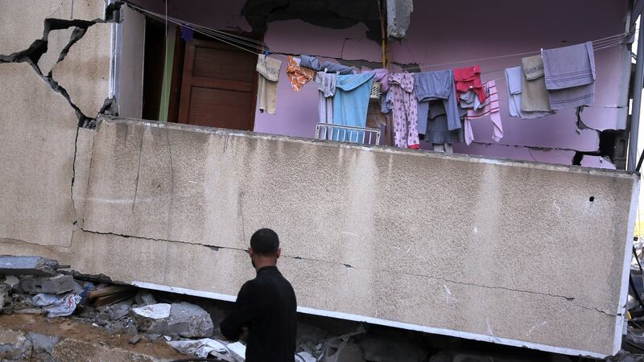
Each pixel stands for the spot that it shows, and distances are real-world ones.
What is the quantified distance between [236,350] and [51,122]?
276cm

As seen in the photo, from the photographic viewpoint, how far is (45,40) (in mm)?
5578

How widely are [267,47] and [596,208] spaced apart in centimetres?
406

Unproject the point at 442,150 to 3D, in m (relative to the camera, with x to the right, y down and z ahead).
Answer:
(1.23, -0.31, 5.94)

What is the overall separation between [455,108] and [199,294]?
3.02 metres

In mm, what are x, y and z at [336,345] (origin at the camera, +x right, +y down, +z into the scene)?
(129, 1505, 5297)

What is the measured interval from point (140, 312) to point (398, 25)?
137 inches

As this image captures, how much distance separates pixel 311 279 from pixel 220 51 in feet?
11.0

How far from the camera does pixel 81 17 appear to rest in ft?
18.1

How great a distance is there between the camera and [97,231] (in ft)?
17.9

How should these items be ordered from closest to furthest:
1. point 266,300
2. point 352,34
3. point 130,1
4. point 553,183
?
1. point 266,300
2. point 553,183
3. point 130,1
4. point 352,34

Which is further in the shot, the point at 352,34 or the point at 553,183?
the point at 352,34

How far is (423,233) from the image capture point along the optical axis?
16.6 ft

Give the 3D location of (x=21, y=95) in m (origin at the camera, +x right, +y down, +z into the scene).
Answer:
(-2.87, -0.82, 5.54)

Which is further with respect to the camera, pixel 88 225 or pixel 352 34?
pixel 352 34

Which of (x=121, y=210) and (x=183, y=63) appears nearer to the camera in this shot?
(x=121, y=210)

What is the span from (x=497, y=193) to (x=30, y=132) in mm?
4349

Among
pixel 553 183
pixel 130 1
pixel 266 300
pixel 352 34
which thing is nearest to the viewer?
pixel 266 300

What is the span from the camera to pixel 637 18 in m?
5.80

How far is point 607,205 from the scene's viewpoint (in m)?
4.88

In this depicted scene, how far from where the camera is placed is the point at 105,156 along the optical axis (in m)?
5.42

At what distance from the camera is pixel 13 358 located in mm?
5008

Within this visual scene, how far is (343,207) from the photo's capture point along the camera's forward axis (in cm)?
513
